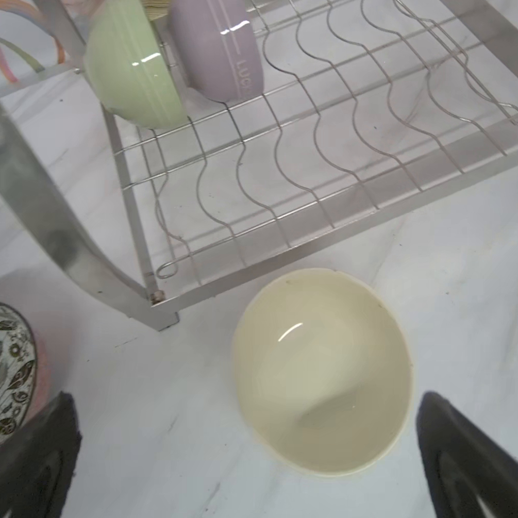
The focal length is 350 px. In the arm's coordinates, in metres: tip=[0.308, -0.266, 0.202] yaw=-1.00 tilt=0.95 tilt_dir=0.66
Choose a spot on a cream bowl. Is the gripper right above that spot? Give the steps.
Cream bowl: at (320, 346)
Spot straight below the gripper: (275, 412)
Offset right in the picture ≈ 0.038 m
Offset up in the picture ≈ 0.044 m
Picture right, in the arm's axes = (cos(yaw), sin(yaw)) = (cos(-1.00), sin(-1.00)) = (0.540, -0.841)
Picture up, in the arm's axes = (-sin(yaw), cos(yaw)) = (0.841, 0.540)
Move = offset right * picture right + offset up * picture up = 0.038 * (0.540, -0.841) + 0.044 * (0.841, 0.540) = (0.058, -0.008) m
New position = tip + move = (0.308, -0.266) + (0.058, -0.008) = (0.366, -0.274) m
Length of the move = sqrt(0.058^2 + (-0.008)^2) = 0.059 m
Lined up (within 0.02 m)? 0.059 >= 0.02, so no
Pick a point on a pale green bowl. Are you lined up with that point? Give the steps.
Pale green bowl: at (127, 71)
Spot straight below the gripper: (275, 412)
Offset right in the picture ≈ -0.102 m
Offset up in the picture ≈ 0.221 m
Picture right, in the arm's axes = (cos(yaw), sin(yaw)) = (cos(-1.00), sin(-1.00)) = (0.540, -0.841)
Picture up, in the arm's axes = (-sin(yaw), cos(yaw)) = (0.841, 0.540)
Move = offset right * picture right + offset up * picture up = -0.102 * (0.540, -0.841) + 0.221 * (0.841, 0.540) = (0.131, 0.205) m
New position = tip + move = (0.308, -0.266) + (0.131, 0.205) = (0.439, -0.061) m
Length of the move = sqrt(0.131^2 + 0.205^2) = 0.243 m
Lined up (within 0.02 m)? 0.243 >= 0.02, so no
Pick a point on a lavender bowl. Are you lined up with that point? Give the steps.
Lavender bowl: at (213, 37)
Spot straight below the gripper: (275, 412)
Offset right in the picture ≈ -0.033 m
Offset up in the picture ≈ 0.246 m
Picture right, in the arm's axes = (cos(yaw), sin(yaw)) = (cos(-1.00), sin(-1.00)) = (0.540, -0.841)
Picture up, in the arm's axes = (-sin(yaw), cos(yaw)) = (0.841, 0.540)
Move = offset right * picture right + offset up * picture up = -0.033 * (0.540, -0.841) + 0.246 * (0.841, 0.540) = (0.189, 0.161) m
New position = tip + move = (0.308, -0.266) + (0.189, 0.161) = (0.497, -0.105) m
Length of the move = sqrt(0.189^2 + 0.161^2) = 0.248 m
Lined up (within 0.02 m)? 0.248 >= 0.02, so no
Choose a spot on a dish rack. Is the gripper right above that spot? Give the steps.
Dish rack: at (413, 97)
Spot straight below the gripper: (275, 412)
Offset right in the picture ≈ 0.157 m
Offset up in the picture ≈ 0.275 m
Picture right, in the arm's axes = (cos(yaw), sin(yaw)) = (cos(-1.00), sin(-1.00)) = (0.540, -0.841)
Picture up, in the arm's axes = (-sin(yaw), cos(yaw)) = (0.841, 0.540)
Move = offset right * picture right + offset up * picture up = 0.157 * (0.540, -0.841) + 0.275 * (0.841, 0.540) = (0.316, 0.016) m
New position = tip + move = (0.308, -0.266) + (0.316, 0.016) = (0.624, -0.250) m
Length of the move = sqrt(0.316^2 + 0.016^2) = 0.316 m
Lined up (within 0.02 m)? 0.316 >= 0.02, so no
